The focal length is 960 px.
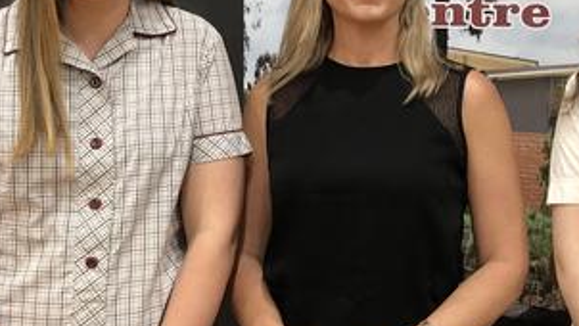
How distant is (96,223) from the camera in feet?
5.38

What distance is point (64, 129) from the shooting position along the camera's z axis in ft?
5.38

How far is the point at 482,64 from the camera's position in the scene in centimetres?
266

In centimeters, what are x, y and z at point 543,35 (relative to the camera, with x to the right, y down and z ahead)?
(70, -35, 261)

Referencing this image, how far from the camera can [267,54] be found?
2.77m

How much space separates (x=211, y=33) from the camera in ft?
5.88

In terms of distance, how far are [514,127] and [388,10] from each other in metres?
1.01

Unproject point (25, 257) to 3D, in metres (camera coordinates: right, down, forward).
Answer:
(-0.43, 0.16, 1.67)

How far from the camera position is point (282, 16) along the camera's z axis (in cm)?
276

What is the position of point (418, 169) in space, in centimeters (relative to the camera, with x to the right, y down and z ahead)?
(23, 1, 172)

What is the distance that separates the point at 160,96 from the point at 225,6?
1426mm

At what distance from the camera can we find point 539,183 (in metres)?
2.63

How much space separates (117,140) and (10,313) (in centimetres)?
33

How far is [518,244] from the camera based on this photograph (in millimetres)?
1779

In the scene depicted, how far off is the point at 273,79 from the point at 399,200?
356 mm

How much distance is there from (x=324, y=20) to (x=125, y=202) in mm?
535

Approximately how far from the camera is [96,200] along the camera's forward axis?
5.40ft

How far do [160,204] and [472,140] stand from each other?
0.57m
